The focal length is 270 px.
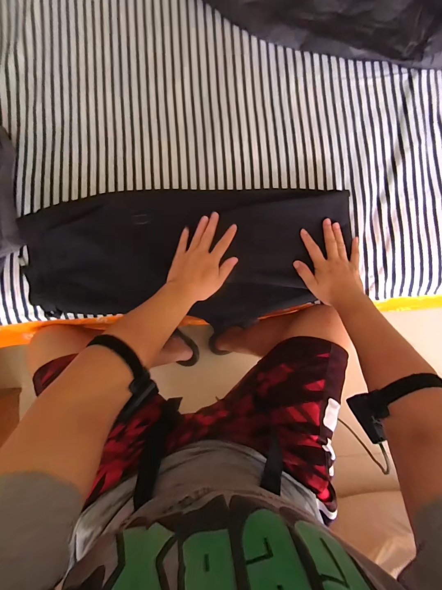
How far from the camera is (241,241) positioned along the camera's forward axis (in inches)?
21.65

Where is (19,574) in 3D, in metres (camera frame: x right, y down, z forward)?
(-0.132, 0.182, 0.178)

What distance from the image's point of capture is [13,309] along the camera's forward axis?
1.811 feet

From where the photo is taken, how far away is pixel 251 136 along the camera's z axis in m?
0.587

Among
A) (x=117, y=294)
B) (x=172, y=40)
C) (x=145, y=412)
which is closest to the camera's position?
(x=145, y=412)

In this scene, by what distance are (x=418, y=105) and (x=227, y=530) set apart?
0.840 meters

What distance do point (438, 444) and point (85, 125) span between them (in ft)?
2.701

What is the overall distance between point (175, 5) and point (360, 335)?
2.660ft

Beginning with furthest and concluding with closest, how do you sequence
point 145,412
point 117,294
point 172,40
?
point 172,40 → point 117,294 → point 145,412

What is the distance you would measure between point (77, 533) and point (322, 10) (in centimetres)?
103.3

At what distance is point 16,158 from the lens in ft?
1.910

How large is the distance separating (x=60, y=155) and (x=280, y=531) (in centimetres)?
74.9

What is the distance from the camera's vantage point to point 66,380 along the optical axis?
11.81 inches

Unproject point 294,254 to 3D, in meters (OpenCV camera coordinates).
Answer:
(0.149, -0.081, 0.553)

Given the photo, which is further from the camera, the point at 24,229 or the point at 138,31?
the point at 138,31

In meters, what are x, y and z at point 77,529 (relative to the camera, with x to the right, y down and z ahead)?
(-0.196, 0.320, 0.372)

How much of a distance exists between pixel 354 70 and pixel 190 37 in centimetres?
37.4

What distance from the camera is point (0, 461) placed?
244 millimetres

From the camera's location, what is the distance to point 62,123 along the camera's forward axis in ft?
1.978

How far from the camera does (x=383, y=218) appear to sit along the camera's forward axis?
57.9 centimetres

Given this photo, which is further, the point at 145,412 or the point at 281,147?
the point at 281,147

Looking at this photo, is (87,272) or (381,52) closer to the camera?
(87,272)

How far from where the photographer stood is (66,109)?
1.987 ft
